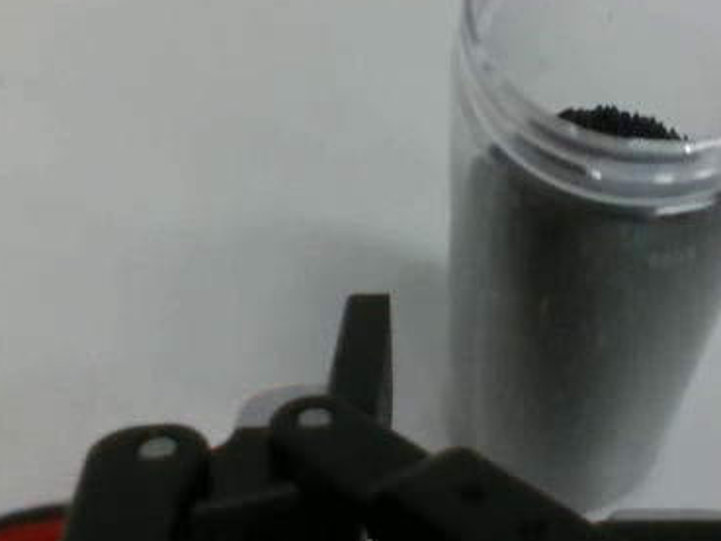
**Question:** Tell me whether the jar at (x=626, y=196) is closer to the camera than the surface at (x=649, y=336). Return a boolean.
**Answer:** true

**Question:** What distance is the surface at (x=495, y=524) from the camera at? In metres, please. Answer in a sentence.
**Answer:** Relative to the camera, the surface at (x=495, y=524) sits at a depth of 0.111 metres.

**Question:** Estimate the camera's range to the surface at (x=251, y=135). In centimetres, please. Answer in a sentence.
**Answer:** From the lens, the surface at (x=251, y=135) is about 40.3 centimetres away.

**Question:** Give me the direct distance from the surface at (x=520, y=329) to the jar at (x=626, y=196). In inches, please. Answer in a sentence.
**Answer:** The Euclidean distance from the surface at (x=520, y=329) to the jar at (x=626, y=196) measures 2.5 inches.

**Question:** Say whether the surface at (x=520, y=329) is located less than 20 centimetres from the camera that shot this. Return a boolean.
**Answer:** false

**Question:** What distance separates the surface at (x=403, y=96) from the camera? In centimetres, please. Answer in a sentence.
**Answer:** The estimated depth of the surface at (x=403, y=96) from the camera is 40.7 centimetres.

